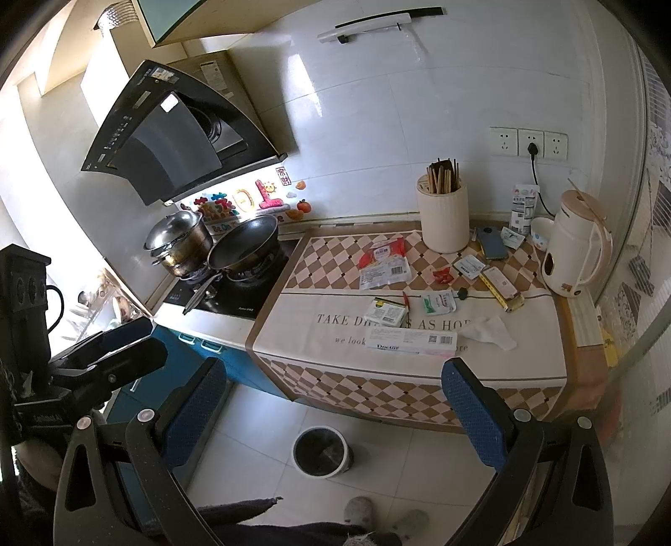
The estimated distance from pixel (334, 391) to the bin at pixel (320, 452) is 58.8 centimetres.
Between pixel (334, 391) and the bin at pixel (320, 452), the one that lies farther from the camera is the bin at pixel (320, 452).
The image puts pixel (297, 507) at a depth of 93.1 centimetres.
